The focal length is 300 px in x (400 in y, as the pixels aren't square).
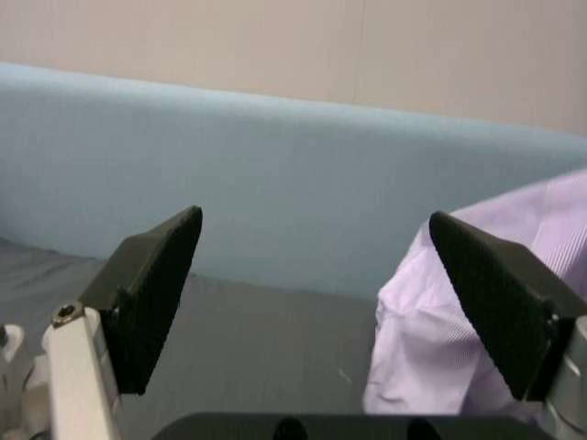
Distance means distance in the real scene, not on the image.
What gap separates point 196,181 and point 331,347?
0.468 meters

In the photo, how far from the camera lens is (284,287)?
0.833 meters

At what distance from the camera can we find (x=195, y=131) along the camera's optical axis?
751mm

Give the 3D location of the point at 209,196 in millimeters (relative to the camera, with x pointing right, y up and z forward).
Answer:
(-218, 53, 793)

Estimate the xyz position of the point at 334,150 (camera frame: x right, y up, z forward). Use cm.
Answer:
(10.7, 13.4, 73.5)

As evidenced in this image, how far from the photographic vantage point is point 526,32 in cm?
69.7

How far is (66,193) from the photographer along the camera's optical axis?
2.694 ft

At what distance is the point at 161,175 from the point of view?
2.578 ft

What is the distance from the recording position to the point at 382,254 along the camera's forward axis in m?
0.783

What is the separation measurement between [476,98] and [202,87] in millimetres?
706

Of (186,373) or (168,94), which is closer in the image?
(186,373)

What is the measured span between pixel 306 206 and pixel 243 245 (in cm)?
19.4

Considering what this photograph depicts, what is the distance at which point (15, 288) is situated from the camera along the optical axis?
0.639 metres

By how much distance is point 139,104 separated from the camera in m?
0.742

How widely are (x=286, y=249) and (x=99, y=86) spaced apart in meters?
0.572

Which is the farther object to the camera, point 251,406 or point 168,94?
point 168,94

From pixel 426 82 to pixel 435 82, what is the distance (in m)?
0.020

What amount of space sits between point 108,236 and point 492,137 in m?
1.024

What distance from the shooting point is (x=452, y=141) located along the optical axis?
2.301ft

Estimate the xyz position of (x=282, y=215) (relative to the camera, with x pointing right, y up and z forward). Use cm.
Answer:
(-2.1, 1.4, 78.5)
